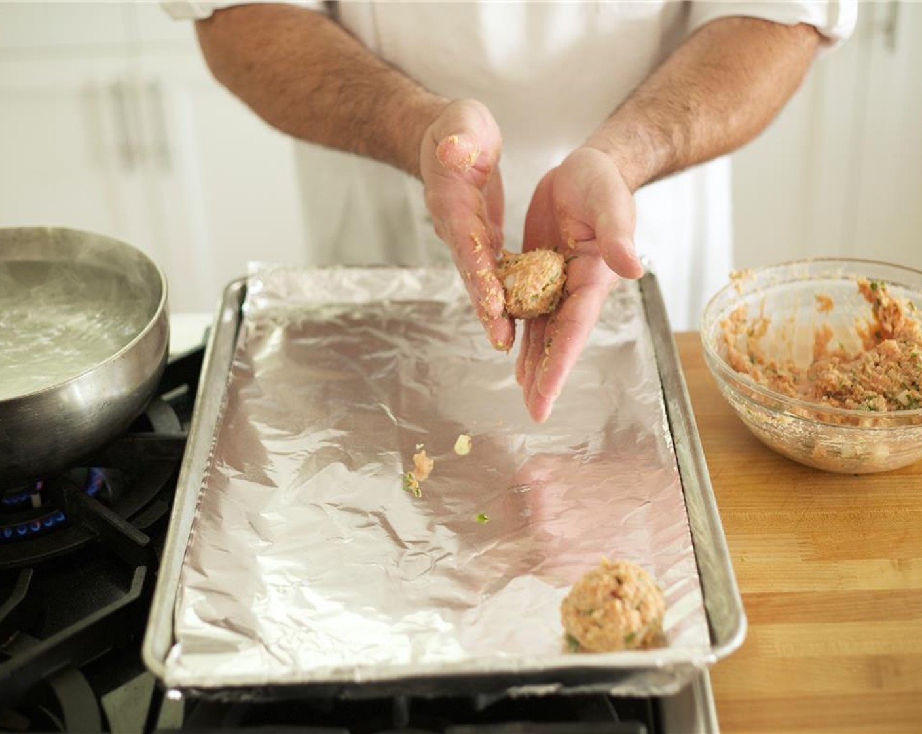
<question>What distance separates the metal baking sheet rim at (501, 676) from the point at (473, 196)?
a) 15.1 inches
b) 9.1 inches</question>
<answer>a)</answer>
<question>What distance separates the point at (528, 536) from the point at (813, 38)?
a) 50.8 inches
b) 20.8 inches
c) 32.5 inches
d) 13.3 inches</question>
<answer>b)</answer>
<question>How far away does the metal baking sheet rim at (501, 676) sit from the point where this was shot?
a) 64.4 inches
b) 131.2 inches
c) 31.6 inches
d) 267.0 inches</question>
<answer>c)</answer>
